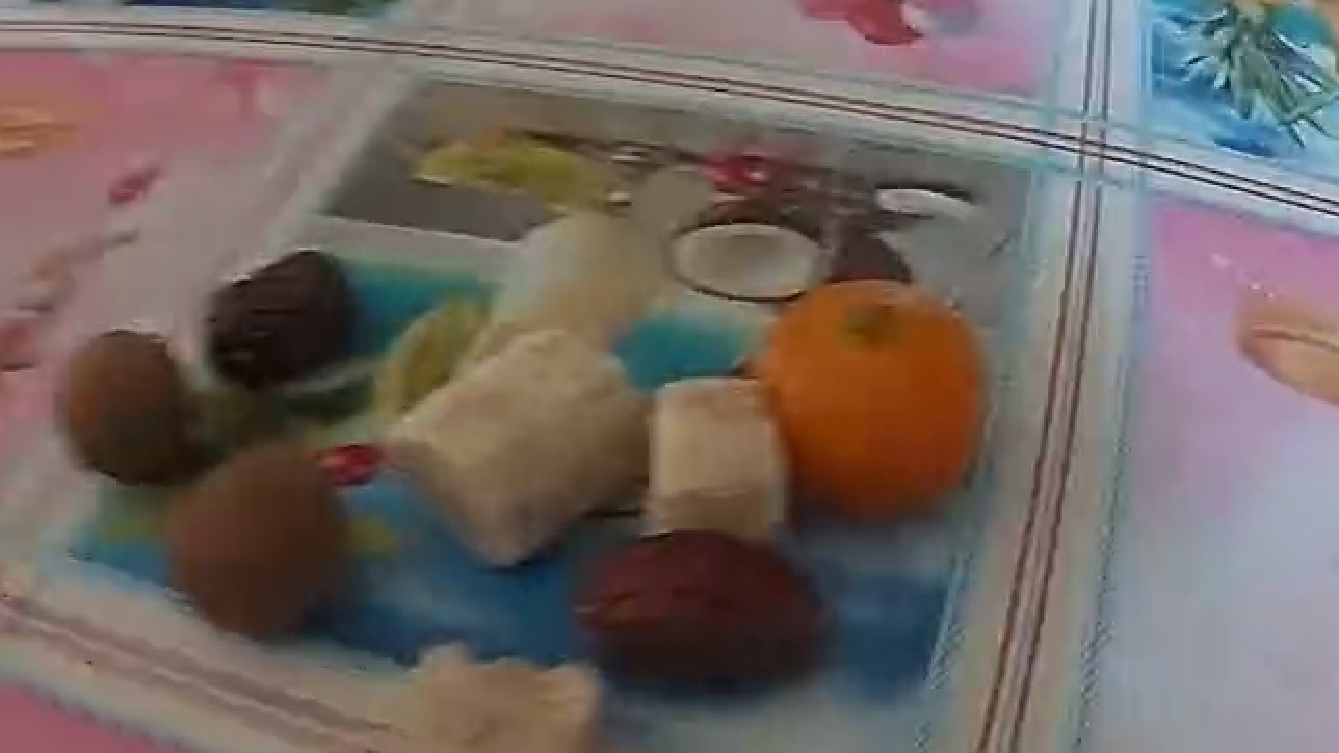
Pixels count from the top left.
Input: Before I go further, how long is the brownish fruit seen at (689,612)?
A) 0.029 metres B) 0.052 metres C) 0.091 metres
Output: A) 0.029 metres
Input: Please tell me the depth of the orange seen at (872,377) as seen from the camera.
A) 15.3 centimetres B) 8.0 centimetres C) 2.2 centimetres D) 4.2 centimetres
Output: A) 15.3 centimetres
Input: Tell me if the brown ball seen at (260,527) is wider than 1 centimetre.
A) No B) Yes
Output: B) Yes
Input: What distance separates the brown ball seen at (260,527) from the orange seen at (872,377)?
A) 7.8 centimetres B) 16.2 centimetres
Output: A) 7.8 centimetres
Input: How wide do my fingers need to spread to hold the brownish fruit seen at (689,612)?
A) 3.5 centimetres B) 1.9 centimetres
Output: B) 1.9 centimetres
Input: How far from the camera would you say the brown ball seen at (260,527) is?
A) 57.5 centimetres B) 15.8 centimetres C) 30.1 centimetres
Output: B) 15.8 centimetres
